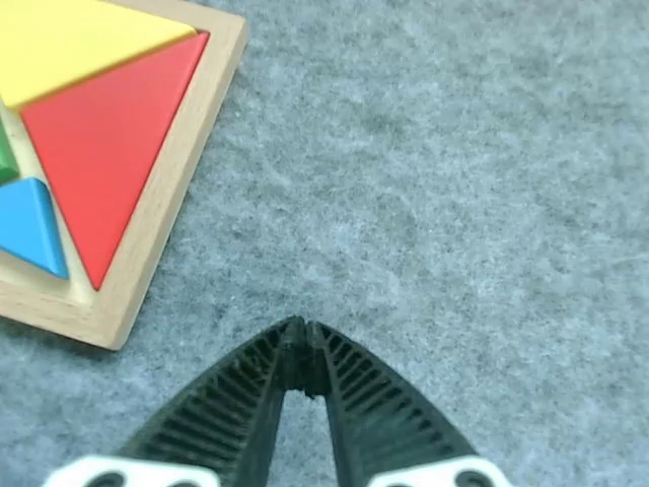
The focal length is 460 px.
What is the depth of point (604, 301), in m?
0.151
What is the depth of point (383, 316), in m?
0.148
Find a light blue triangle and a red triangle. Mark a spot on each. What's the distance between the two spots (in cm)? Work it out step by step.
Light blue triangle: at (30, 237), depth ≈ 14.1 cm
Red triangle: at (97, 132), depth ≈ 15.0 cm
Difference across the image ≈ 3.8 cm
Depth difference = 15.0 − 14.1 = 0.9 cm
Distance = √(difference across the image² + depth difference²) = √(3.8² + 0.9²) = 3.9 cm
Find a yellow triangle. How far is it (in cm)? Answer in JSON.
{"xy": [57, 43], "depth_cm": 15.7}
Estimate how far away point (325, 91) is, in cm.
16.6
